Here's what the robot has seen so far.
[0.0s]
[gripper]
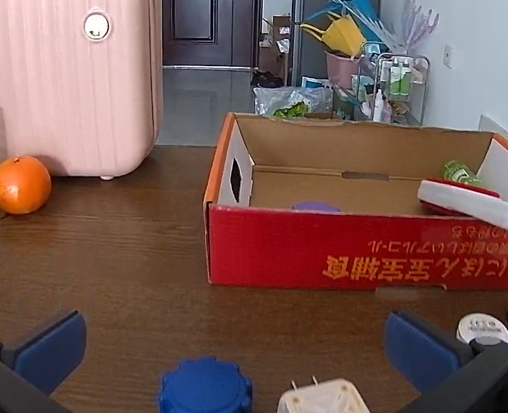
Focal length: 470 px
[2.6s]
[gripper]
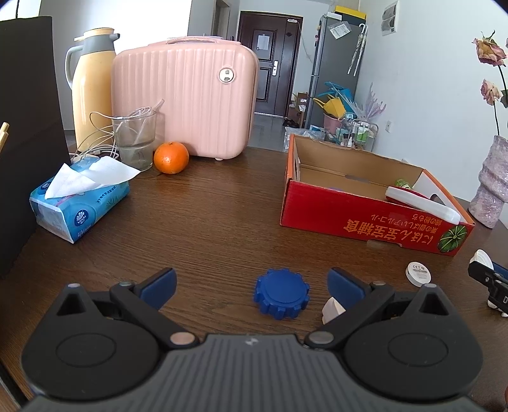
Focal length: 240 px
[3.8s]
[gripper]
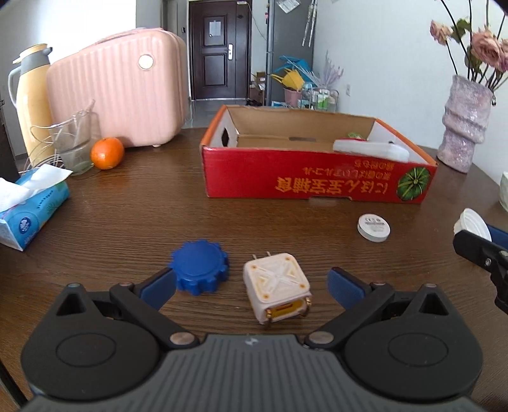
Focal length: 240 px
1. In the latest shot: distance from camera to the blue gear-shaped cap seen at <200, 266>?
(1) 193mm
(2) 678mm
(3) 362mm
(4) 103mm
(1) 193mm
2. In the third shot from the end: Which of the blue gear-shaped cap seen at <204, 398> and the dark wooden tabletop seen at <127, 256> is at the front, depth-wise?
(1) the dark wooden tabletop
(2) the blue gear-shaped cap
(2) the blue gear-shaped cap
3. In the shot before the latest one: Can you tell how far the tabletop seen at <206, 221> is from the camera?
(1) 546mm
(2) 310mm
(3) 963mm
(2) 310mm
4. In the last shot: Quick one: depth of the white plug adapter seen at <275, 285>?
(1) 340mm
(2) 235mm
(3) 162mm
(3) 162mm
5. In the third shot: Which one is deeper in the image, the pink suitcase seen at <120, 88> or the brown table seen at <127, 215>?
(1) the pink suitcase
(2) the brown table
(1) the pink suitcase
